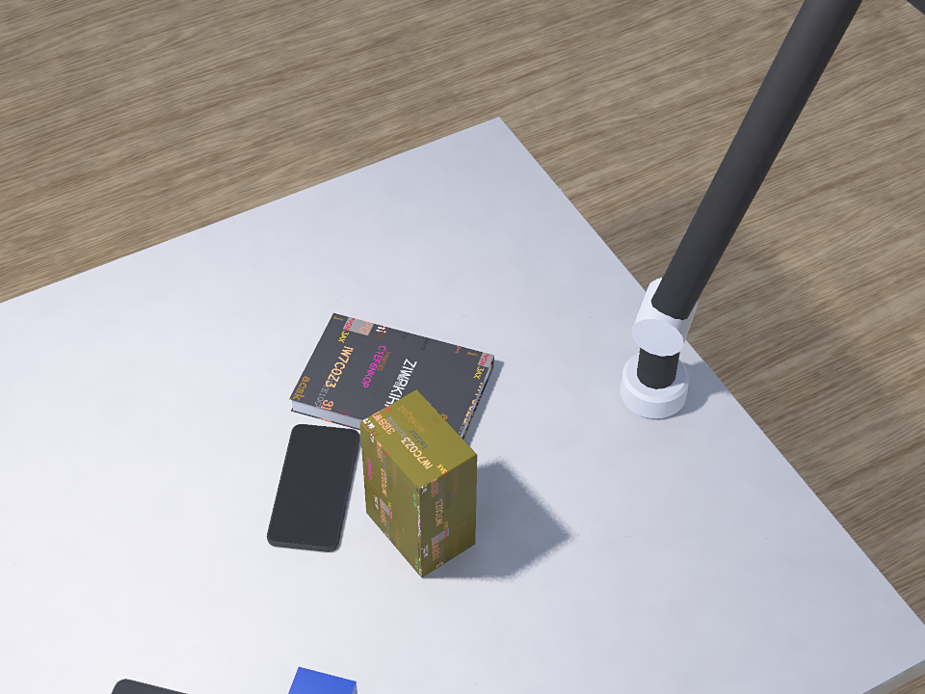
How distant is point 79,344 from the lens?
5.772 ft

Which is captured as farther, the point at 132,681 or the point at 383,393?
the point at 383,393

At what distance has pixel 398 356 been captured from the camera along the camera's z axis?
1.723 meters

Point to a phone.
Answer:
[313, 488]

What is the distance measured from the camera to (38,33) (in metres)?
3.152

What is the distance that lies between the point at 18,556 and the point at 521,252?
65.3cm

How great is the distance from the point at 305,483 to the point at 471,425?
187mm

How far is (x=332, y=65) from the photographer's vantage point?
3.097 m

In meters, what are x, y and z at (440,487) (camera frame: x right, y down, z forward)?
(-0.020, 0.129, 1.477)

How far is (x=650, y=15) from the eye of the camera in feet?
10.489

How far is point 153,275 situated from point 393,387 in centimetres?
33.0

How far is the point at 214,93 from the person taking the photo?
3042 millimetres

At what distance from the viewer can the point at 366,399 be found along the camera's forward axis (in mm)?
1686

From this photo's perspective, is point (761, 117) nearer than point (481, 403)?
Yes

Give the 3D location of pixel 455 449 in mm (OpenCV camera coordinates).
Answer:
(-7, 95, 1483)

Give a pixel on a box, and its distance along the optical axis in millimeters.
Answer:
(419, 482), 1459 millimeters

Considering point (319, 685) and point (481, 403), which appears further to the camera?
point (481, 403)

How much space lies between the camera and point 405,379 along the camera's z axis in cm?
170.3

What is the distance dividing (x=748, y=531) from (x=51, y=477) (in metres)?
0.709
